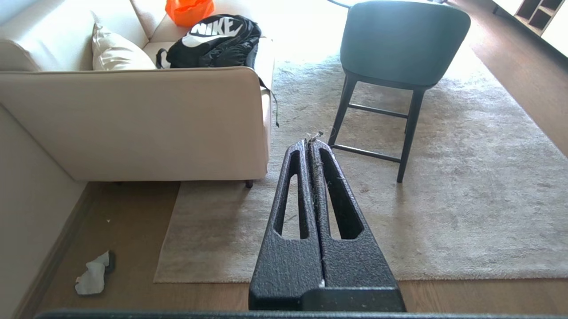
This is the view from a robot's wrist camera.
From the lens, the spot at pixel x=65, y=124 is about 39.1 inches away.
Along the camera's viewing axis, the crumpled pale cloth at pixel x=93, y=274 is 41.9 inches out.
The spot at pixel x=142, y=304 is at a depth of 41.5 inches.
The brown wood floor at pixel x=124, y=221 lies at roughly 50.5 inches from the camera.
